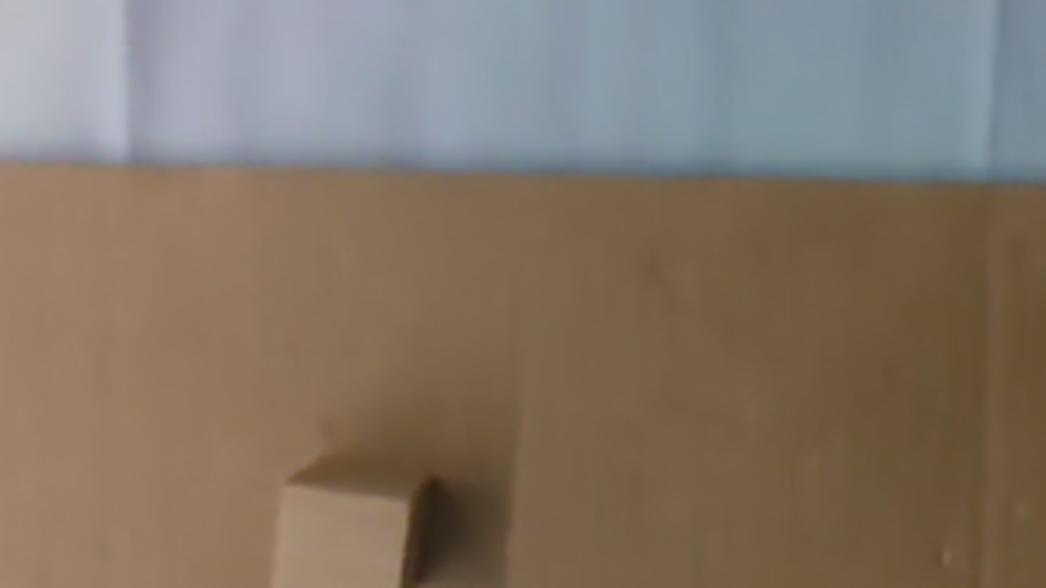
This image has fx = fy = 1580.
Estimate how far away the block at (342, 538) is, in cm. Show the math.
Physical size ≈ 3.3 cm
Opposite edges: (279, 528), (417, 550)
Size in the image = √((417 − 279)² + (550 − 528)²) = 140 px
Distance from the camera = focal length × physical size / size in the image = 1580 × 3.3 / 140 = 37.2 cm
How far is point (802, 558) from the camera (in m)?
0.399
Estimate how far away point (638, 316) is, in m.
0.396
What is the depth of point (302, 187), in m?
0.394
